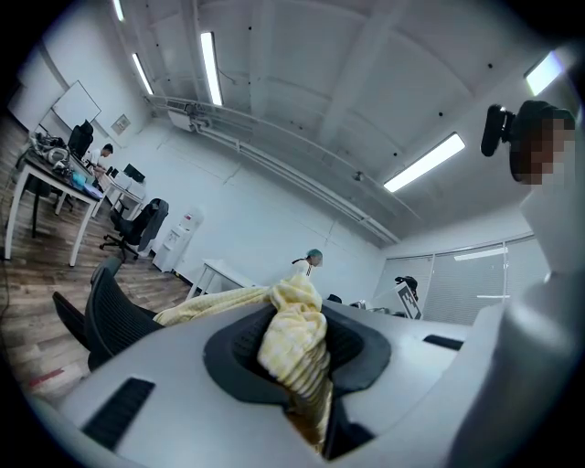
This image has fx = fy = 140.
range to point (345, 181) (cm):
275
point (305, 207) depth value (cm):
277
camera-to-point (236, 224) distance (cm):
244
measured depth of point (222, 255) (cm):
229
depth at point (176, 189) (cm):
233
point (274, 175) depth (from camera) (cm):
279
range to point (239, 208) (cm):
251
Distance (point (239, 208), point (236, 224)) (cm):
31
